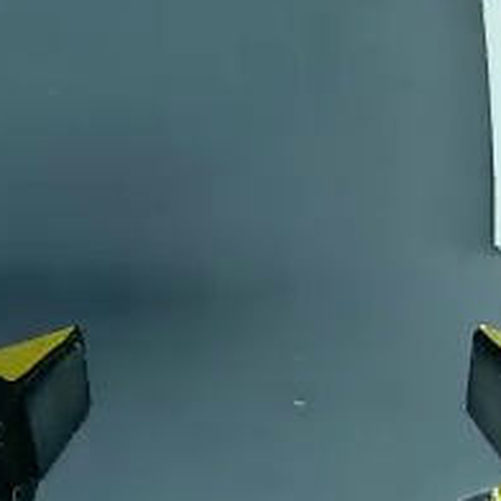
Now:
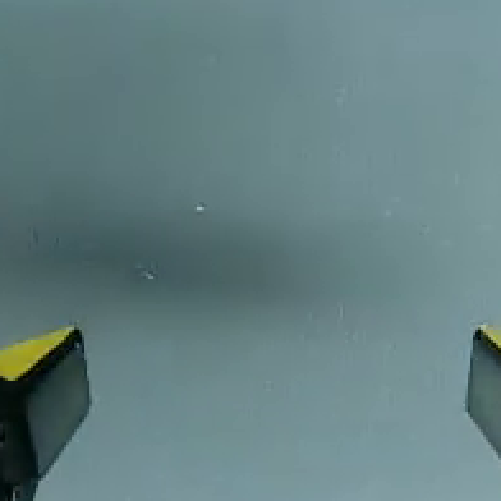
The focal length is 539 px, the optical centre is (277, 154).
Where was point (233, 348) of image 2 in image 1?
[107, 146]
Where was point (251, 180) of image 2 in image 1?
[113, 29]
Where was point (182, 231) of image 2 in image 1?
[69, 66]
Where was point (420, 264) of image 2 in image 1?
[238, 78]
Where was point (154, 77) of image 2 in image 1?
out of view
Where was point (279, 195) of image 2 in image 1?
[132, 37]
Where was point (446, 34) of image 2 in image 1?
out of view
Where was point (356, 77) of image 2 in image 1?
out of view
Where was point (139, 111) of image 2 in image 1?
out of view
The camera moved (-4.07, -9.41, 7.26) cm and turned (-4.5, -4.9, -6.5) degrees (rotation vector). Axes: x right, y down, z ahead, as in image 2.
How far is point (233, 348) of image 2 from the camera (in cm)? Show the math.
Same point in image 1: (107, 146)
Lens distortion: too large to triangulate
Depth by eye ≈ 16.9 cm
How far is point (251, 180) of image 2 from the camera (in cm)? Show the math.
Same point in image 1: (113, 29)
Lens distortion: too large to triangulate
Depth by eye ≈ 17.0 cm
